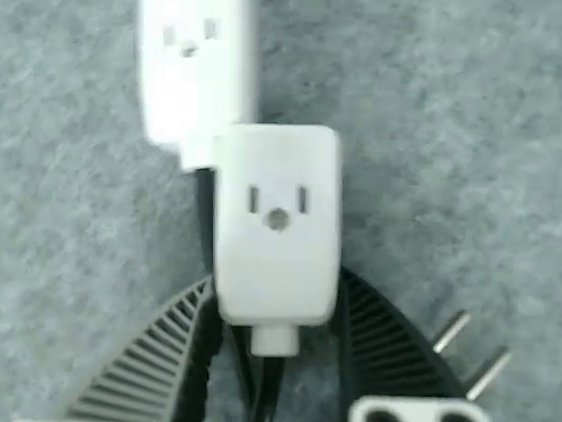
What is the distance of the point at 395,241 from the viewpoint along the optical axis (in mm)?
153

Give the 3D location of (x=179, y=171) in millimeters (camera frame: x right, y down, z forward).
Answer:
(-36, -14, 161)

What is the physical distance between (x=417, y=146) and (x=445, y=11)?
1.90 inches

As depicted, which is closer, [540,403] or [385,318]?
[385,318]

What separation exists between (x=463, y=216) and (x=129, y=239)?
0.374 ft

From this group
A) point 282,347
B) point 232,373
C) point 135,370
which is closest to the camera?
point 135,370

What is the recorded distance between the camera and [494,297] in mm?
149

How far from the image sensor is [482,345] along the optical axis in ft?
0.485

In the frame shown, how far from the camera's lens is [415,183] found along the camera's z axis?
0.154m

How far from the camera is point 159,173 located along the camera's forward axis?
0.527 ft

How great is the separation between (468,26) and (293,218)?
103mm

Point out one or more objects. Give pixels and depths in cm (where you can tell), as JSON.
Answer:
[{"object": "white outlet socket", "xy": [277, 221], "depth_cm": 10.8}, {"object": "black cord", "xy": [262, 401]}, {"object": "grey mat", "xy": [477, 120], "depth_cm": 15.5}]

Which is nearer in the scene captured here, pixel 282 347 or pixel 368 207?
pixel 282 347

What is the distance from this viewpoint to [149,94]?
12.6cm

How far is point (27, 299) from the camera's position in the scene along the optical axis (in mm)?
162

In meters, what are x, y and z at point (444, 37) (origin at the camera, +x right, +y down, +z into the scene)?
(0.056, -0.060, 0.158)

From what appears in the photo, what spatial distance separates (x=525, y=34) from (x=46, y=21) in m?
0.171

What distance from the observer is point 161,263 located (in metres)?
0.158
